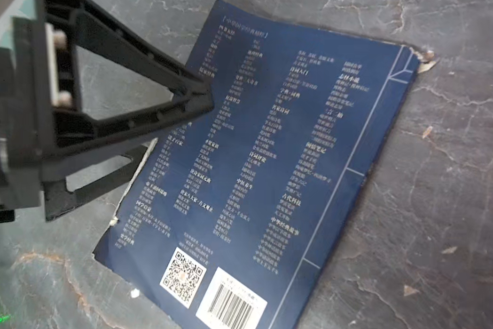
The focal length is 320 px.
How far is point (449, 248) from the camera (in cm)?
14.2
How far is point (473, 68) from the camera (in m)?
0.154
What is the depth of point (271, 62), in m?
0.213
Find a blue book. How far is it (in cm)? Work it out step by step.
Location: (241, 194)
Opposite edges: (178, 323), (320, 29)
Span in pixels = √((320 − 178)² + (323 − 29)²) = 326 px
Real span ≈ 19.6 cm
Depth = focal length × real span / span in pixels = 320 × 19.6 / 326 = 19.2 cm
